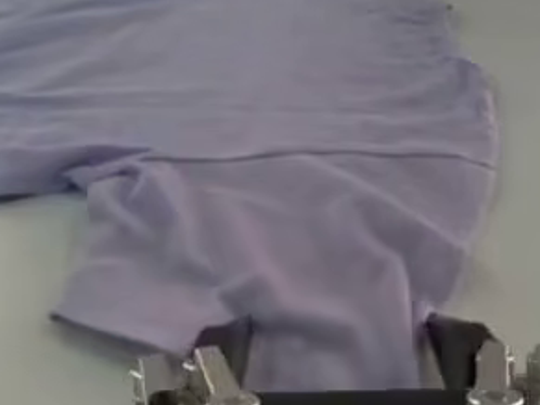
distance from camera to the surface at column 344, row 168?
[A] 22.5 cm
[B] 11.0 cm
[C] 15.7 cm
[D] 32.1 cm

[D]

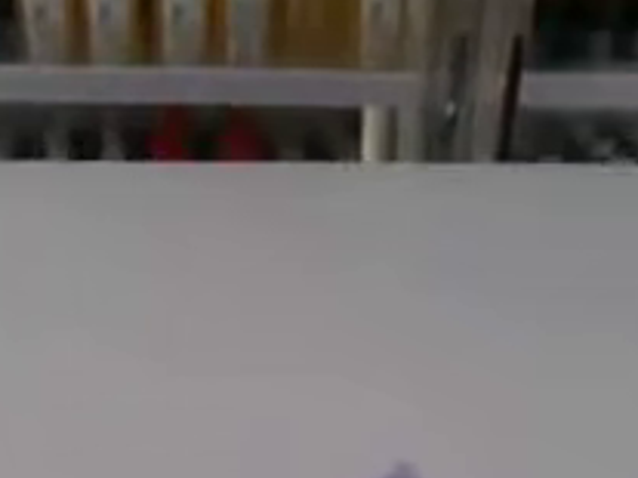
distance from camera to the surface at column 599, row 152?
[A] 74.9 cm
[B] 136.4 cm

[B]

